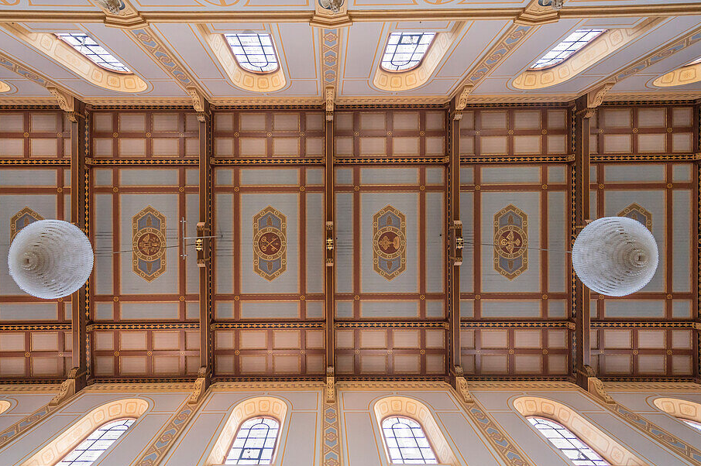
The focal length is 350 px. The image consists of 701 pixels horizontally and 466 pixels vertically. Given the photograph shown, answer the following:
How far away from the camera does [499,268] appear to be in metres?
10.4

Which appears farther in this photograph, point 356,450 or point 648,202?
point 648,202

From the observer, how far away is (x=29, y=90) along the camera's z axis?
8760 millimetres

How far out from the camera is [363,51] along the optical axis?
24.7ft

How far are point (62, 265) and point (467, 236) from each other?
370 inches

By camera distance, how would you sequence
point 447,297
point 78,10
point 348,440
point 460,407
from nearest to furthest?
point 78,10 < point 348,440 < point 460,407 < point 447,297

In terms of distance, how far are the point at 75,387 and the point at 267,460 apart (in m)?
5.85

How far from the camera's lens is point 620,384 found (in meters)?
9.95

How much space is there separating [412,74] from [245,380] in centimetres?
951

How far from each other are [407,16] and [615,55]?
197 inches

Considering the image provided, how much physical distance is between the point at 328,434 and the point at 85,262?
562cm

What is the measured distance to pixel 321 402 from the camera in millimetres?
8570

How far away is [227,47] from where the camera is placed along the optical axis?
831 centimetres

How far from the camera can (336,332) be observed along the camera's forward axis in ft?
32.7

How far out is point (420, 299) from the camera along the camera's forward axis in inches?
403

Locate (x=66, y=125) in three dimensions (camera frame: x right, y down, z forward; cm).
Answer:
(-814, -306, 960)

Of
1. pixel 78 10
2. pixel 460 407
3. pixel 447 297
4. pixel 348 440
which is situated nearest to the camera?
pixel 78 10

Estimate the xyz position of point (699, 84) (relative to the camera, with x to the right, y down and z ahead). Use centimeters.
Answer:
(891, -376, 965)

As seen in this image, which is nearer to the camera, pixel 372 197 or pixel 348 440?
pixel 348 440

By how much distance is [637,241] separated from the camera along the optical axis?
490cm

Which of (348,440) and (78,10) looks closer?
(78,10)

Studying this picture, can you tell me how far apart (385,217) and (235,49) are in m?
5.82

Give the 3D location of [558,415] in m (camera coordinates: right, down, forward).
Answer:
(5.25, 4.66, 8.90)
